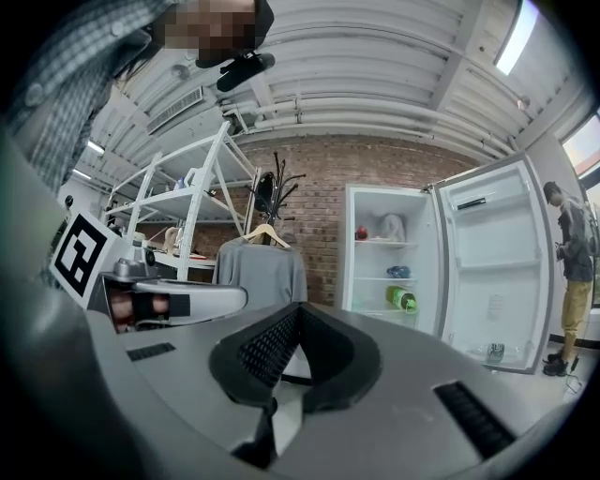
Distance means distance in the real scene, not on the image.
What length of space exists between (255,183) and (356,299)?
133.3cm

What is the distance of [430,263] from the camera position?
0.55 metres

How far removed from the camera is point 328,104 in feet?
3.53

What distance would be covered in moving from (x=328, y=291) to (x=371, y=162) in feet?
4.24

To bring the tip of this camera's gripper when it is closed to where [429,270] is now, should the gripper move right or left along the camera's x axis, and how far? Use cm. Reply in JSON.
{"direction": "right", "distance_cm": 64.4}

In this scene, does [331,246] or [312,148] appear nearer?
[331,246]

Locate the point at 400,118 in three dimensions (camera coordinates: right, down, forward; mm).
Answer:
(1013, -1196, 1022)

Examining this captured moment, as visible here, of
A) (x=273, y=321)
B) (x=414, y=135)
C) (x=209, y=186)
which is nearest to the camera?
(x=273, y=321)

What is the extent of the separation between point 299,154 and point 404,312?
1.66 m

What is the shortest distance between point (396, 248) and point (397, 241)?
0.515 feet

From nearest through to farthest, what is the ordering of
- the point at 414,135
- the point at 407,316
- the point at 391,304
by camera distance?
the point at 407,316, the point at 391,304, the point at 414,135

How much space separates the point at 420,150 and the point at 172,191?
94.21 inches

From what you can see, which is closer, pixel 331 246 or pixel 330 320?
pixel 330 320

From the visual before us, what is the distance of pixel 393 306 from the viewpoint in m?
0.73

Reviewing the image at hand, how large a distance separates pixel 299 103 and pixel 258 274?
5.032ft

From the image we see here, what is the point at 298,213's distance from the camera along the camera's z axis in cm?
127.3

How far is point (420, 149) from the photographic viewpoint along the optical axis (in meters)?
1.21

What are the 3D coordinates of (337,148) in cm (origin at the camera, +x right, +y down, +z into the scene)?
(38.0, -93.1, 136.0)

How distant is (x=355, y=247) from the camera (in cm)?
99.8

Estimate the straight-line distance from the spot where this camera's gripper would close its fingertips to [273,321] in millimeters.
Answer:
33

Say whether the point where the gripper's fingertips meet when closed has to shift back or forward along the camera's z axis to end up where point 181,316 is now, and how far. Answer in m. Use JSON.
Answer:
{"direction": "back", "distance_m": 0.024}

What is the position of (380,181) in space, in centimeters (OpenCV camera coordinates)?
(74.8, -51.5, 120.4)

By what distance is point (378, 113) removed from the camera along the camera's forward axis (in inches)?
42.40

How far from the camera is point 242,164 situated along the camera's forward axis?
1.13 m

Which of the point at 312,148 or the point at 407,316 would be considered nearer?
the point at 407,316

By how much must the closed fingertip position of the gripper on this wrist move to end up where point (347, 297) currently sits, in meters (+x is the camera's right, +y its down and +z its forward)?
(0.202, 0.212, 0.455)

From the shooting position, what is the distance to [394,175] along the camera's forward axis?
3.911 feet
